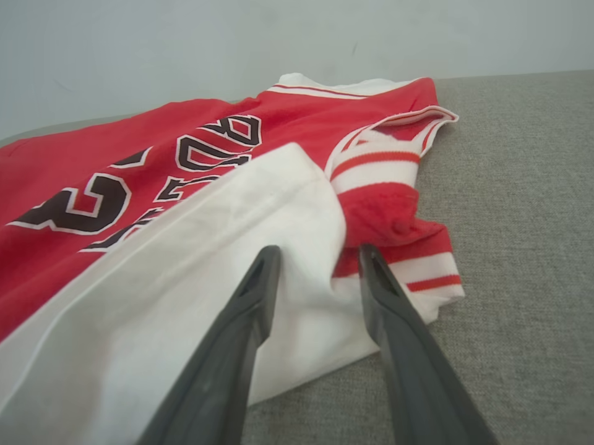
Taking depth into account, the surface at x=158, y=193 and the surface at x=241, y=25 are 0.365 metres apart.
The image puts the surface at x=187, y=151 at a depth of 0.222 metres.
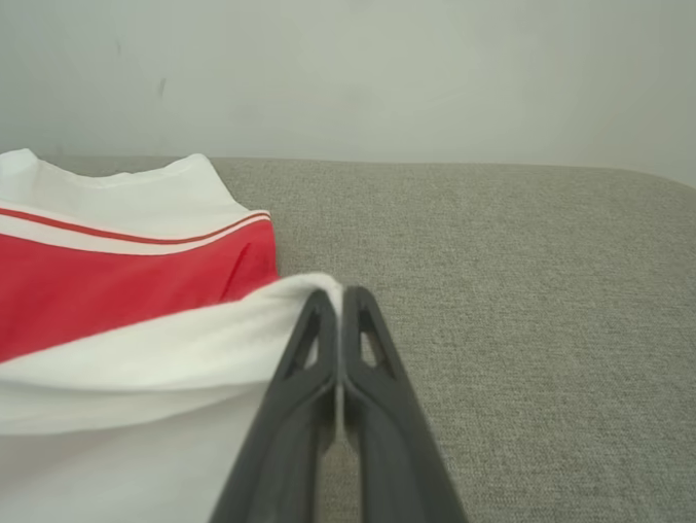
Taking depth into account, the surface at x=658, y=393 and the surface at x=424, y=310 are 0.098 metres apart.
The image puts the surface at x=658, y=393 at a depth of 0.199 metres.
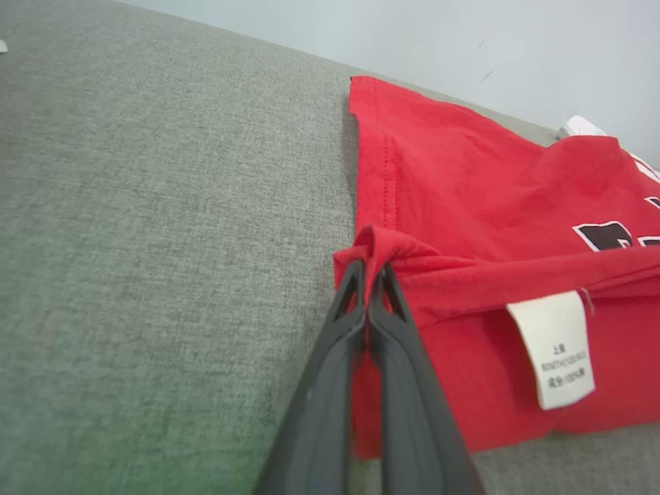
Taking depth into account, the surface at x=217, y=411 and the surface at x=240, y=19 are 0.476 metres apart.
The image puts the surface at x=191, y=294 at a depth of 0.108 metres.
